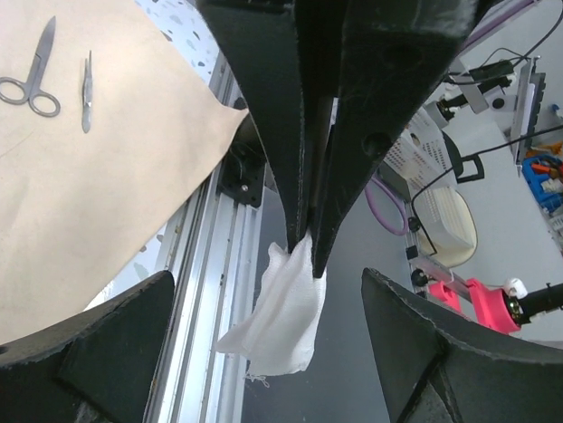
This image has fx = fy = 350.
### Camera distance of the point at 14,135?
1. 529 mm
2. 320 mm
2

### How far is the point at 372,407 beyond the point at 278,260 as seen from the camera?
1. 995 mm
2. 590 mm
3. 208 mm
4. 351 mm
4

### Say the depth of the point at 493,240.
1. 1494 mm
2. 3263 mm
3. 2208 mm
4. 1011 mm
3

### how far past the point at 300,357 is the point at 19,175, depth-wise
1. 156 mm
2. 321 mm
1

